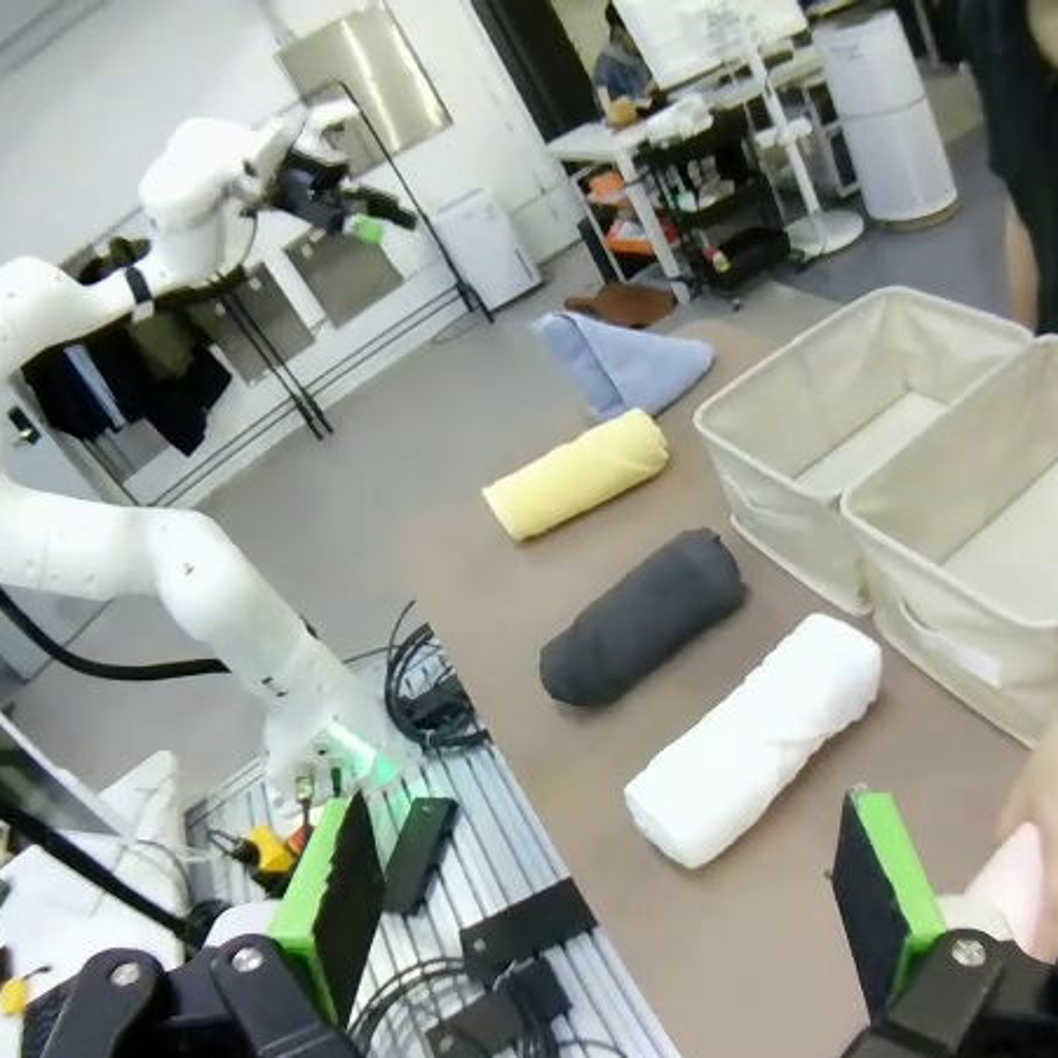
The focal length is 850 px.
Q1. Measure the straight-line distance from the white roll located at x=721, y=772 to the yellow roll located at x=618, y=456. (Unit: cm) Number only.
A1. 47.0

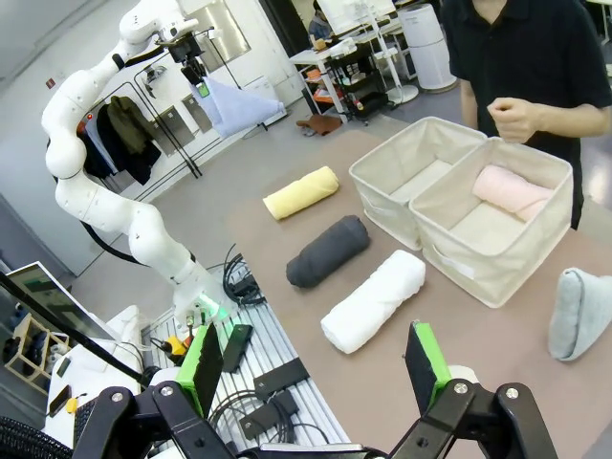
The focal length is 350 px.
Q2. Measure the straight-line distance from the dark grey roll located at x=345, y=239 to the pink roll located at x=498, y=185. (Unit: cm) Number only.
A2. 35.6

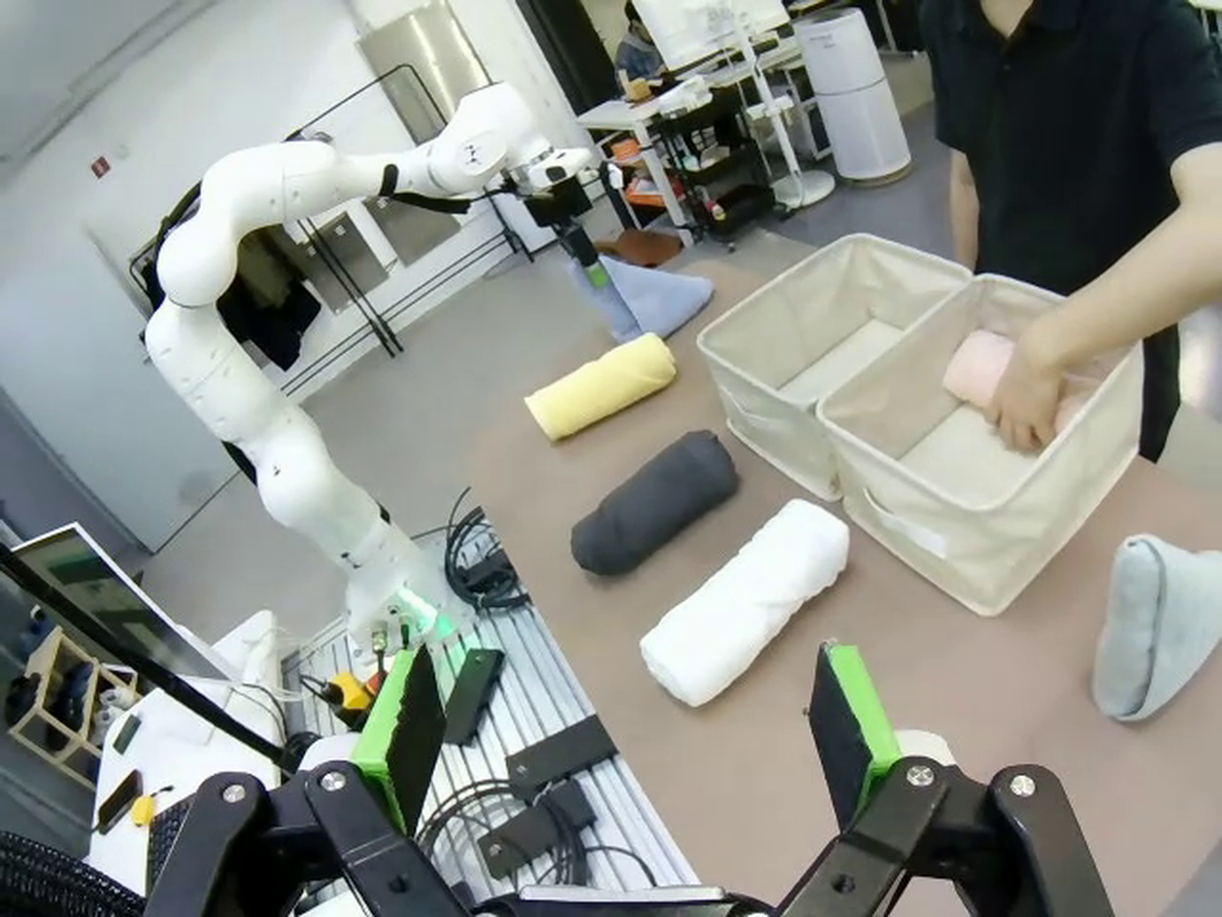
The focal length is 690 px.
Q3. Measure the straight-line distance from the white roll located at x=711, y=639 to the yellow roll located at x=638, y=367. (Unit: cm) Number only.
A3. 47.9

